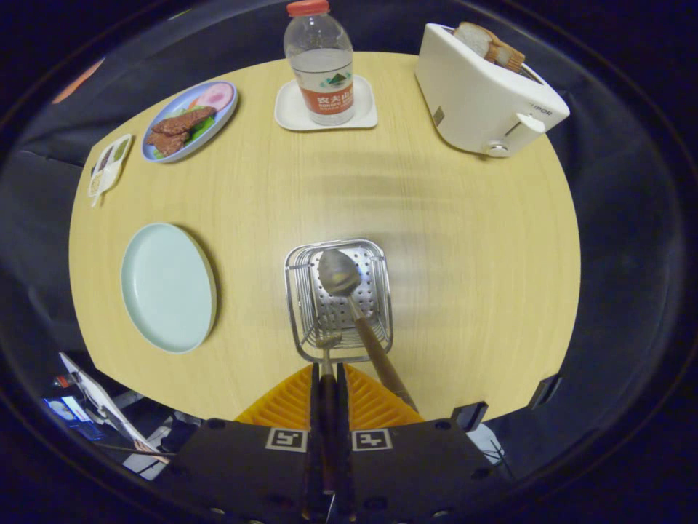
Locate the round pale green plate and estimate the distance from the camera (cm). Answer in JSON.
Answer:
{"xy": [168, 287], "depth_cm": 27.1}

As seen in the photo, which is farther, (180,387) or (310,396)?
(180,387)

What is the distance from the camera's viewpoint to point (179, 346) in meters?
0.26

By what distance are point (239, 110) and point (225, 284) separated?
0.32 m

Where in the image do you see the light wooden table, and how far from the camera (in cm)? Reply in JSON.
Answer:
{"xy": [478, 240], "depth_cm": 26.5}

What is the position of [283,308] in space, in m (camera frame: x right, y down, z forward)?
(-0.080, 0.065, 0.275)

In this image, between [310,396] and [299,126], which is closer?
[310,396]

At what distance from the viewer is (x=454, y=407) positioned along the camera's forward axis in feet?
0.88

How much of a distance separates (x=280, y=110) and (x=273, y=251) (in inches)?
9.32

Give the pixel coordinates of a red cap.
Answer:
(308, 8)

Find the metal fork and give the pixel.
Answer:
(326, 344)

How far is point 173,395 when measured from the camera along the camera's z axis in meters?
0.28

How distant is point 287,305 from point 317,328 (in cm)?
4.9

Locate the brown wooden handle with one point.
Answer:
[378,354]

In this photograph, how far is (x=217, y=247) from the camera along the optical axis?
0.28 metres

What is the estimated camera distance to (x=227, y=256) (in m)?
0.28

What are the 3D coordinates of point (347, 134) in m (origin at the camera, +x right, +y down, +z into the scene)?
(0.002, -0.194, 0.267)

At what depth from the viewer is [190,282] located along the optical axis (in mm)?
269

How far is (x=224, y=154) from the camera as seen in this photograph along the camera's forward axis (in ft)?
0.89

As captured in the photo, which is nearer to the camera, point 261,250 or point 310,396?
point 310,396

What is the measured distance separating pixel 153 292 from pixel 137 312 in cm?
6.3

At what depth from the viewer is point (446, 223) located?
10.50 inches

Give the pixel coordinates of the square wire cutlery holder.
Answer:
[369,251]
